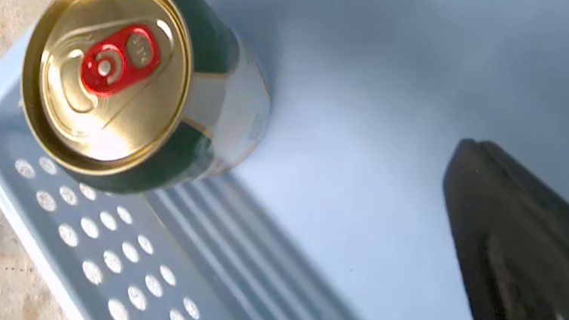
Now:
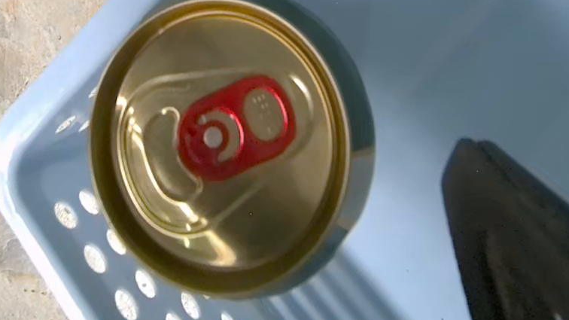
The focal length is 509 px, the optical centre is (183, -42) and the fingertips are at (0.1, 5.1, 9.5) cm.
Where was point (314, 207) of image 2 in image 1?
[169, 113]
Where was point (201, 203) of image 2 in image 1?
[96, 114]
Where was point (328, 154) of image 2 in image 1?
[182, 73]
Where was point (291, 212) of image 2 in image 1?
[157, 114]
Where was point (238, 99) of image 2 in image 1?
[122, 40]
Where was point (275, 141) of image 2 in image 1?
[146, 66]
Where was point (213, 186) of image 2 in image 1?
[104, 101]
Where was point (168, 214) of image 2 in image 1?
[76, 125]
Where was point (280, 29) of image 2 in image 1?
out of view
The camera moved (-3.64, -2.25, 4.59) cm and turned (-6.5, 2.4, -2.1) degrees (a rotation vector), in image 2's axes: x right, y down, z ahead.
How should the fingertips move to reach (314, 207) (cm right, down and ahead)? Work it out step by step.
Same point in image 1: (169, 113)
Lens distortion: small
Corrected for the turn = (169, 113) rotated by (6.5, -2.4, 2.1) degrees = (144, 51)
Shift in x = 144 - 314 = -170 px
Pixels from centre = 144 - 183 = -39 px
Depth = (focal length × move right - pixels from centre × move ahead) / shift = (509 × (-3.64) - (-39) × 4.59) / (-170) = (-1852.76 - (-179.01)) / (-170) = -1673.75 / (-170) = 9.8 cm
Right of the camera ≈ 2.5 cm
Down from the camera ≈ 4.5 cm
Offset = (right, down, depth) - fingertips = (2.5, 4.5, 9.8) - (0.1, 5.1, 9.5) = (2.4, -0.6, 0.3) cm
Would the fingertips close on that exact spot? maybe
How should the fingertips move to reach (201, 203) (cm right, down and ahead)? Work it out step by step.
Same point in image 1: (96, 114)
Lens distortion: small
Corrected for the turn = (96, 114) rotated by (6.5, -2.4, 2.1) degrees = (72, 50)
Shift in y = 50 - 203 = -153 px
Pixels from centre = 50 - (-42) = 92 px
Depth = (focal length × move down - pixels from centre × move ahead) / shift = (509 × (-2.25) - 92 × 4.59) / (-153) = (-1145.25 - 422.28) / (-153) = -1567.53 / (-153) = 10.2 cm
Right of the camera ≈ 0.4 cm
Down from the camera ≈ 4.6 cm
Offset = (right, down, depth) - fingertips = (0.4, 4.6, 10.2) - (0.1, 5.1, 9.5) = (0.3, -0.5, 0.7) cm
Would the fingertips close on that exact spot? maybe
